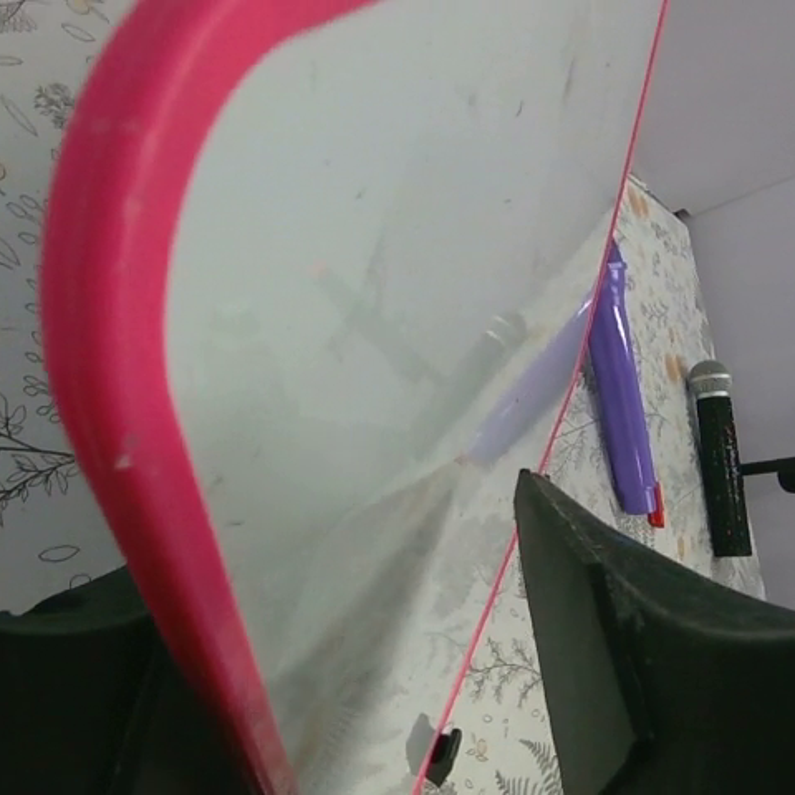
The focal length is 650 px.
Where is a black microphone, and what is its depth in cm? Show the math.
Location: (709, 380)
Opposite edges: (707, 362), (731, 556)
Span in pixels = √((731 − 707)² + (556 − 362)²) = 195 px
Physical span ≈ 22.4 cm
Distance = focal length × physical span ÷ span in pixels = 650 × 22.4 ÷ 195 = 74.7 cm
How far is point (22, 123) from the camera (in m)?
0.209
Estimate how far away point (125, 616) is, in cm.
6.5
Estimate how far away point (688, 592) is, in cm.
7.8
